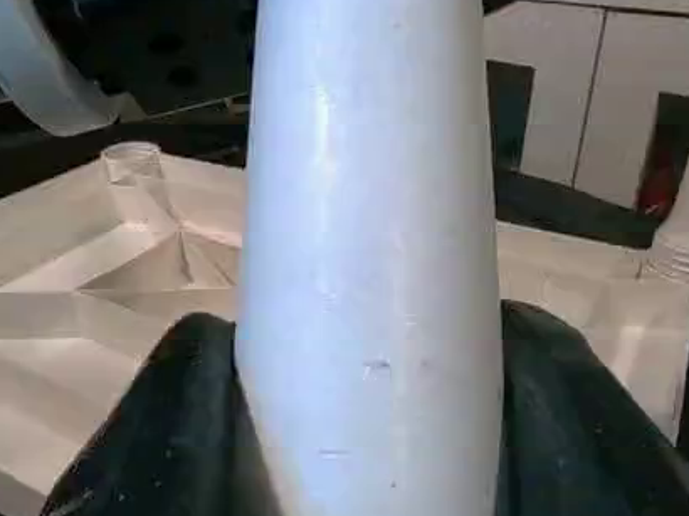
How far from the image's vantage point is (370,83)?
0.095 m

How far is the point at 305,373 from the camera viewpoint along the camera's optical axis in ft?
0.270

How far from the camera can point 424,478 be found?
7.7 centimetres

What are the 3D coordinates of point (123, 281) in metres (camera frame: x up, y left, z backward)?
(-0.015, 0.136, -0.404)

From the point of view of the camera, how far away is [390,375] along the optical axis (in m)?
0.081

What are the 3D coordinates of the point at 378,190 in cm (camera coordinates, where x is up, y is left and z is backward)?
(0.9, -0.4, -9.0)

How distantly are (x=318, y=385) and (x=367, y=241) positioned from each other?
0.020 meters

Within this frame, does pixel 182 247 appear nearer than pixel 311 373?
No

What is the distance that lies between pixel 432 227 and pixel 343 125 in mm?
19

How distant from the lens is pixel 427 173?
92mm

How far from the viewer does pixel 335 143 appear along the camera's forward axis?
9.2 centimetres

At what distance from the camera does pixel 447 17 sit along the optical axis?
0.334 ft

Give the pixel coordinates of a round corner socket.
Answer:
(130,160)

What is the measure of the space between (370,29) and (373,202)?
0.088 feet

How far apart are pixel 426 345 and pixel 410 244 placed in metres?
0.014

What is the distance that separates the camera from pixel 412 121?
3.70 inches

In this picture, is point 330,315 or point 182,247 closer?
point 330,315
